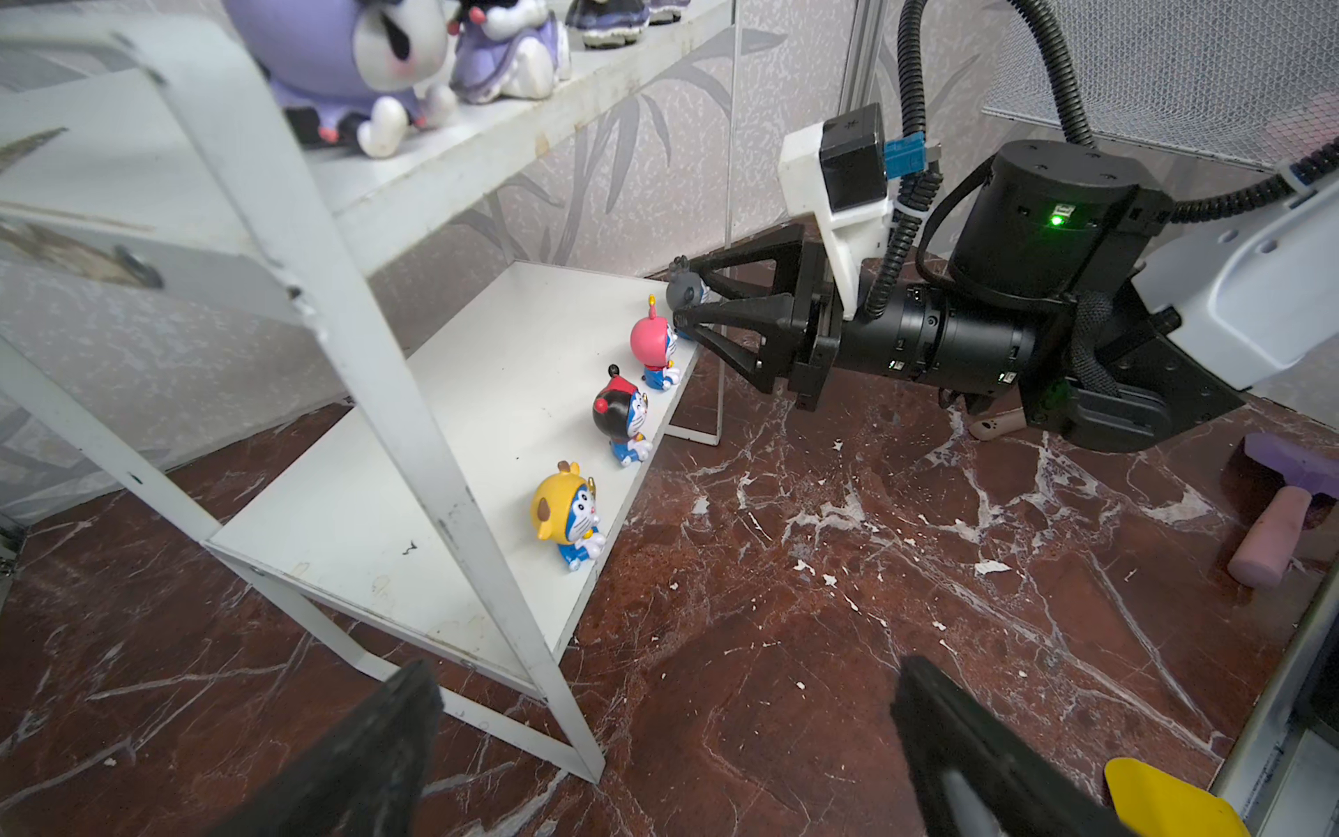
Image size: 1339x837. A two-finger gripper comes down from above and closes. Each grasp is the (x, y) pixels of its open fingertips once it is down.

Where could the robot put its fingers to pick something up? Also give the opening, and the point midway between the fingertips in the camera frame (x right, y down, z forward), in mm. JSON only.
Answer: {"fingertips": [[580, 441], [663, 426]], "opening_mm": 47, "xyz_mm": [-25, 9, 260]}

